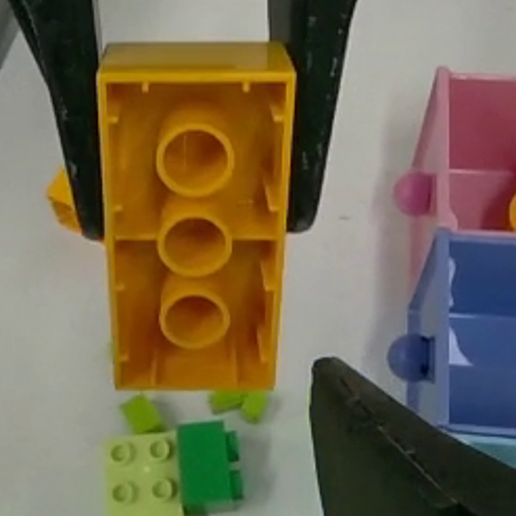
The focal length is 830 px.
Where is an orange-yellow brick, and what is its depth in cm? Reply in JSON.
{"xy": [195, 113], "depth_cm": 13.6}
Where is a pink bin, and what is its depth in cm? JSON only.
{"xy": [487, 132], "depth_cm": 36.3}
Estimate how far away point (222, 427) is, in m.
0.328
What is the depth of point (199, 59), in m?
0.136
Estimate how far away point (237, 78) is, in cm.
13.0
